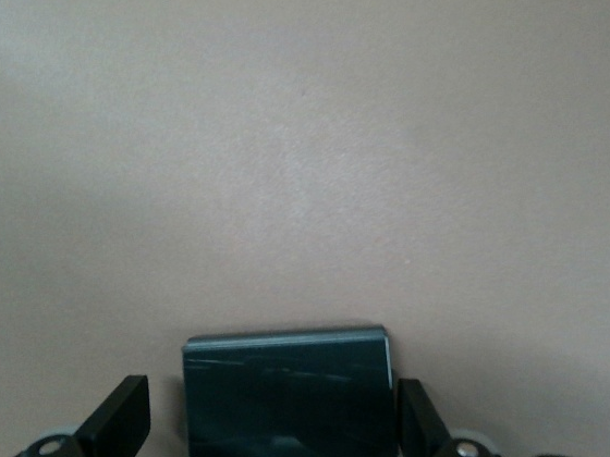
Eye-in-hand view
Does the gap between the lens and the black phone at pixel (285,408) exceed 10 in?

No.

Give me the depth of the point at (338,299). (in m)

0.160 m.

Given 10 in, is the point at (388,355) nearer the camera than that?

Yes.

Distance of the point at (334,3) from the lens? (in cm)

17.3 cm.

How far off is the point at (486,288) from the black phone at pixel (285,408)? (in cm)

8.3 cm.

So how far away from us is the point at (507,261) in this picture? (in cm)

15.2 cm.

